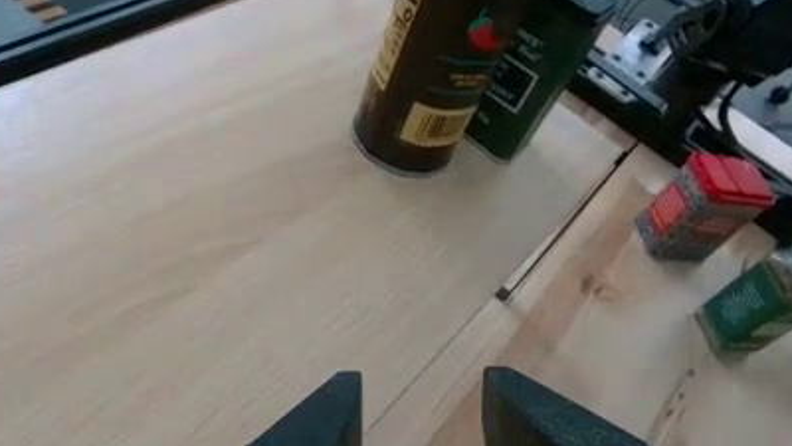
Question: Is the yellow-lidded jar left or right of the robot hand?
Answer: right

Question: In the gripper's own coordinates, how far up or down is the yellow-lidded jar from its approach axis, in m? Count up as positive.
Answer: 0.060

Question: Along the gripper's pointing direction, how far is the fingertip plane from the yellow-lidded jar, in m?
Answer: 0.160

